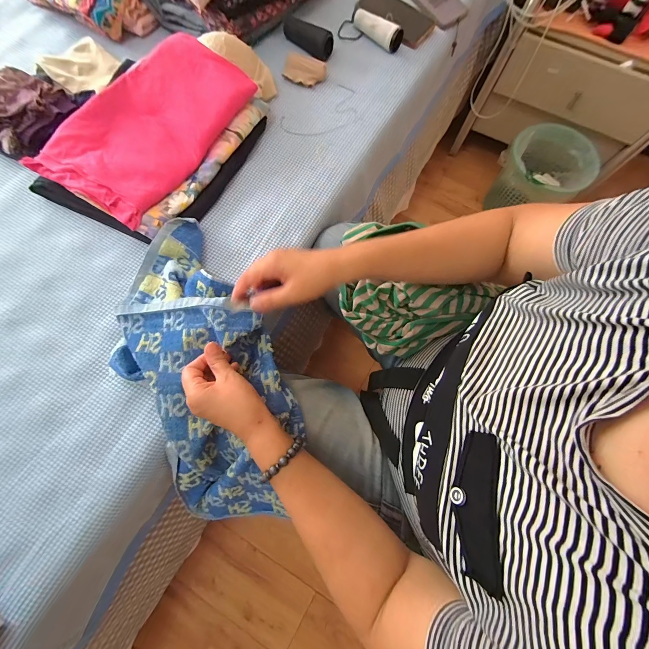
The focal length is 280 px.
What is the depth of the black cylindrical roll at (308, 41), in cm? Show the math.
Edge pixels: (283, 24), (333, 49)
Physical size ≈ 11.0 cm
Size in pixels = √((333 - 283)² + (49 - 24)²) = 56 px
Depth = focal length × physical size / size in pixels = 280 × 11.0 / 56 = 55.0 cm
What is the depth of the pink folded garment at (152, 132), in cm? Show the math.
Edge pixels: (77, 193), (220, 55)
Physical size ≈ 31.5 cm
Size in pixels = √((220 - 77)² + (193 - 55)²) = 199 px
Depth = focal length × physical size / size in pixels = 280 × 31.5 / 199 = 44.3 cm
